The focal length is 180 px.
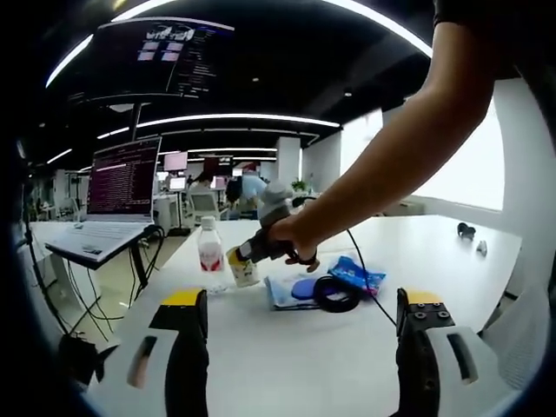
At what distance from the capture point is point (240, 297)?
0.37 meters

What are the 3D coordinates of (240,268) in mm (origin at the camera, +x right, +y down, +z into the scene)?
(-117, 114, 361)

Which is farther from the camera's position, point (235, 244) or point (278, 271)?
point (235, 244)

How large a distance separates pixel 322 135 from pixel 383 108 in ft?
9.71

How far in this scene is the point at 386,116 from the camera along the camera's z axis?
2953mm

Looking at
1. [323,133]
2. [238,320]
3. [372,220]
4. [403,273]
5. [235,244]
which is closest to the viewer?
[238,320]

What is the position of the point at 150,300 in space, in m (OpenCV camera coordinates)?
(-0.331, 0.195, 0.285)

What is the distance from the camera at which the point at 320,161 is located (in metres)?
5.97

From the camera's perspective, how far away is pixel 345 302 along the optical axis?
1.140 ft

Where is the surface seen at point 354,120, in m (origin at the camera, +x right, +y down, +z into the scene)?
(1.487, -2.418, 4.133)

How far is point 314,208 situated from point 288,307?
21.5 cm

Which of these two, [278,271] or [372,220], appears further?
[372,220]

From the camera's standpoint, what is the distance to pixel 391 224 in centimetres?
115.8

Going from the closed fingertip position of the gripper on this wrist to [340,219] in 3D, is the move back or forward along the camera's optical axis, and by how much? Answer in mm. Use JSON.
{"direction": "forward", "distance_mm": 122}

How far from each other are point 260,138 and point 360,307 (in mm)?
6403

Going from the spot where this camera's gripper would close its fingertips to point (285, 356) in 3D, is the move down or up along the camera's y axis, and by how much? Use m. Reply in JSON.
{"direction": "down", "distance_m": 0.165}

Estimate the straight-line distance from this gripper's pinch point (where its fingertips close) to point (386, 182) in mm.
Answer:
165

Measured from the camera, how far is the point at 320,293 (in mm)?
372

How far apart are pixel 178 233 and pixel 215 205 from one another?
138.9 cm

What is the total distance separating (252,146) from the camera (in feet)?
19.31

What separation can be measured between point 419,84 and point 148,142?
11.472 ft

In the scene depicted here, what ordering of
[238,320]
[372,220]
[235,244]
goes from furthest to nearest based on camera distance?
[372,220] > [235,244] > [238,320]

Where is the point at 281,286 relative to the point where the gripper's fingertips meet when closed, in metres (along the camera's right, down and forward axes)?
(-0.031, 0.120, 0.288)

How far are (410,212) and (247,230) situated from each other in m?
2.35

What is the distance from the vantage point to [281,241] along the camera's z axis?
1.001 feet

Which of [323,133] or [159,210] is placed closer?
[159,210]

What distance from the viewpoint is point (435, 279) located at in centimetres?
40.9
